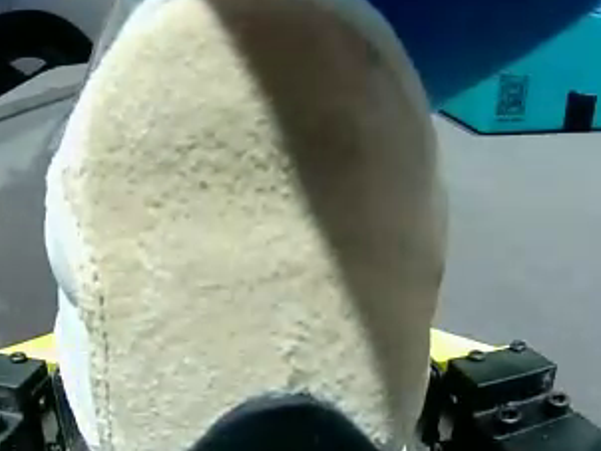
whether the spot at pixel (4, 336) is farther from the viewer than the spot at pixel (554, 124)
True or false? -> false
The spot at pixel (70, 22) — depth (centimetres)? Reply in plain English. -> Maybe 207.6 cm.
What depth would a depth sensor at the camera report for the spot at pixel (0, 173) (centimetres)? Reply in plain English. -> Maybe 28.0 cm.
distance from camera to the spot at pixel (223, 48) (centimetres)? Reply in plain English. -> Somewhere near 5.0 cm.
Guess how far the spot at pixel (60, 100) is from the lens. Give it in centimetres. Reply in plain English. -> It's roughly 49.9 cm from the lens.
